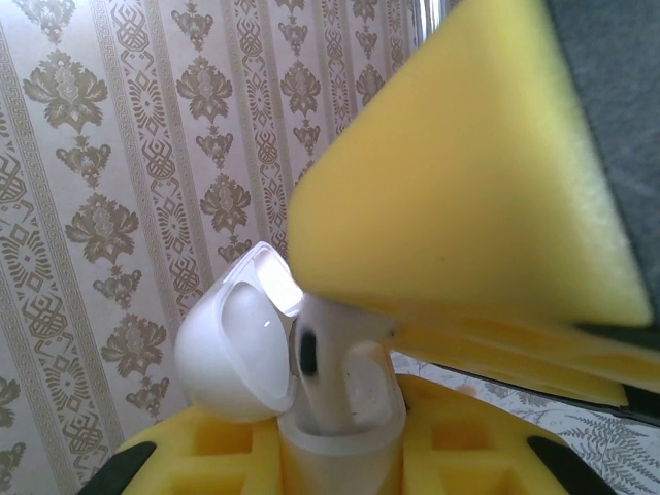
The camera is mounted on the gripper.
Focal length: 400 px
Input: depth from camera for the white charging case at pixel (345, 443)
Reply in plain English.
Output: The depth of the white charging case at pixel (345, 443) is 0.060 meters.
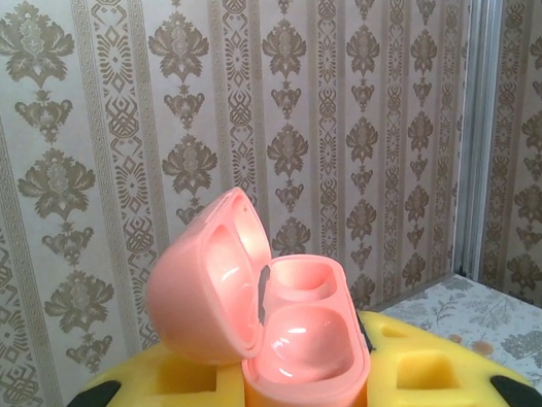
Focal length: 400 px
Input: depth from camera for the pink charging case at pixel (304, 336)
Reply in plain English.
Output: The depth of the pink charging case at pixel (304, 336) is 0.076 meters.
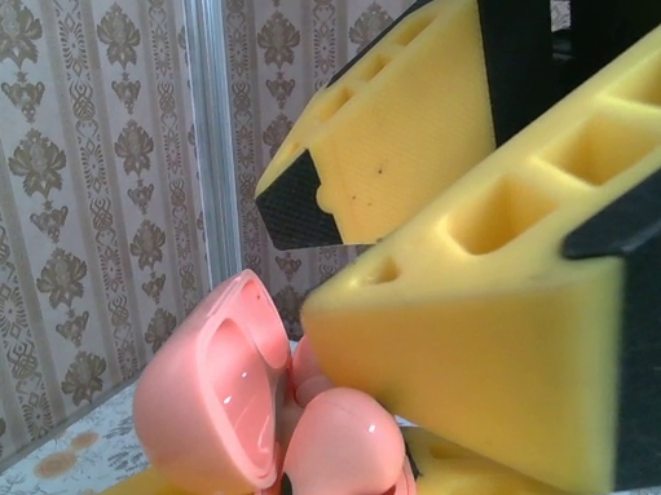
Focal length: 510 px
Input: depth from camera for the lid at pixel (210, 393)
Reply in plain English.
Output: The depth of the lid at pixel (210, 393) is 0.055 meters.
